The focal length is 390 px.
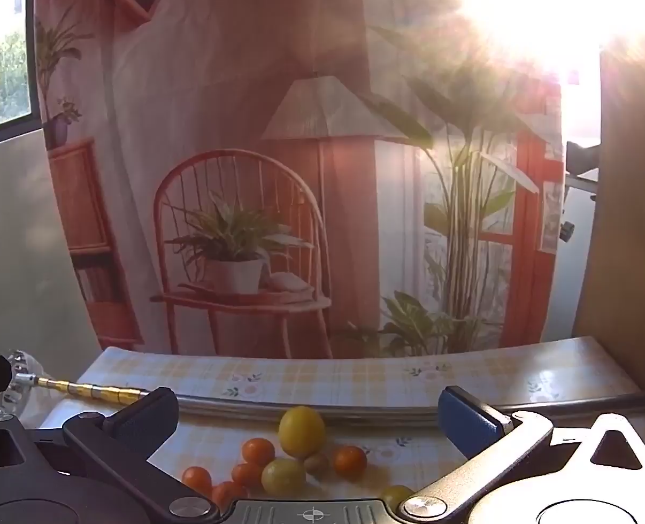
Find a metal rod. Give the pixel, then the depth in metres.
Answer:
(327, 412), 0.473 metres

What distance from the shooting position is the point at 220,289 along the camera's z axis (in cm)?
93.2

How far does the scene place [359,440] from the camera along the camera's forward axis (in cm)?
45.4

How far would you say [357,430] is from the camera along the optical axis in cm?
47.0

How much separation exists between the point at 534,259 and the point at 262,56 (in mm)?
684

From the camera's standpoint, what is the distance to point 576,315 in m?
0.638

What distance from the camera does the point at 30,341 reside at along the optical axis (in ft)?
3.660

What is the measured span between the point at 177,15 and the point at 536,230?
874 mm

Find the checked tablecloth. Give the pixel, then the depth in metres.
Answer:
(460, 372), 0.565 metres

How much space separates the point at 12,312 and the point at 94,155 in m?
0.700

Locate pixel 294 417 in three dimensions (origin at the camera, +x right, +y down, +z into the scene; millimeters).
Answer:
(-31, 178, 432)

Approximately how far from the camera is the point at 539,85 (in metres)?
0.631

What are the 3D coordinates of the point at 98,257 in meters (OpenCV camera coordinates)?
(-0.601, -0.021, 0.958)

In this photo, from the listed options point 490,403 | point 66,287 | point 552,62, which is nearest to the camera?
point 490,403

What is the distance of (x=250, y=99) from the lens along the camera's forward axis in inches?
29.41

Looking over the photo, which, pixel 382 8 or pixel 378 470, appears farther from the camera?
pixel 382 8

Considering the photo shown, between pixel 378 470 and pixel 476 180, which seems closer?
pixel 378 470

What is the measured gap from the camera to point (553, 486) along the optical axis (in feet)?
0.179

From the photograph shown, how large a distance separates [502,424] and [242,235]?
0.819m
